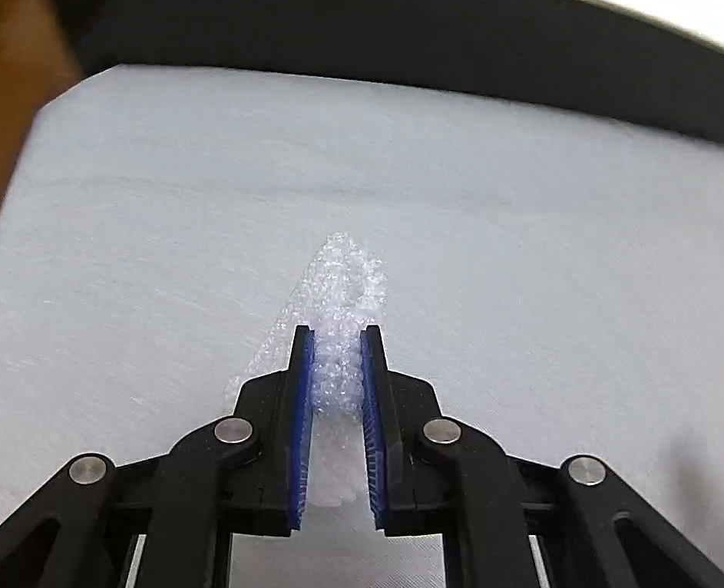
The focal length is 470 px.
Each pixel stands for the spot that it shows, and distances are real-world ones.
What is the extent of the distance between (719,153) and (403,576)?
38.9 cm

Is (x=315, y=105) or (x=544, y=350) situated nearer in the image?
(x=544, y=350)

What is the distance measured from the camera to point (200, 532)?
6.0 cm

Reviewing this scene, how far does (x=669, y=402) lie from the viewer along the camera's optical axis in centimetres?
23.4

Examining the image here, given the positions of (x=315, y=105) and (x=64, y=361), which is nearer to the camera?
(x=64, y=361)

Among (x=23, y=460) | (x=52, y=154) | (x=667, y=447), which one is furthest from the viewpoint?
(x=52, y=154)

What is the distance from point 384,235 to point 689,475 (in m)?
0.24

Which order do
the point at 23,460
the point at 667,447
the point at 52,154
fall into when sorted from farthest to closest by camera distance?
the point at 52,154, the point at 667,447, the point at 23,460

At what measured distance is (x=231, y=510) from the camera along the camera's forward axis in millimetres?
71

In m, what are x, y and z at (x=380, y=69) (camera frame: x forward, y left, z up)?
(0.279, -0.013, 0.143)

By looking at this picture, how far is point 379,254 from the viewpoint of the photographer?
0.25 metres

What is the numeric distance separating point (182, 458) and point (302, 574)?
15.6 cm

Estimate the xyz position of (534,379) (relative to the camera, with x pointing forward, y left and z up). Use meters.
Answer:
(0.233, -0.090, -0.047)

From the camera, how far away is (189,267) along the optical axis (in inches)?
9.30

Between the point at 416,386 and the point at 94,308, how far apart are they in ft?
0.65

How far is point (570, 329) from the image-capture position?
0.24 meters

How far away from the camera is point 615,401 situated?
0.23 meters

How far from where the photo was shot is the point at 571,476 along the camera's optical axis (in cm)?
7.1

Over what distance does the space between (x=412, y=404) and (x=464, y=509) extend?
0.097ft

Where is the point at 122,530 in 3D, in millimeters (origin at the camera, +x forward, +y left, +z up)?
(68, 41, -43)

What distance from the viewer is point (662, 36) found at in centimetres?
22.5

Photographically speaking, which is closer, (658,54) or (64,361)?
(64,361)

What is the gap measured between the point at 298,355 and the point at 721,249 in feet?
1.06
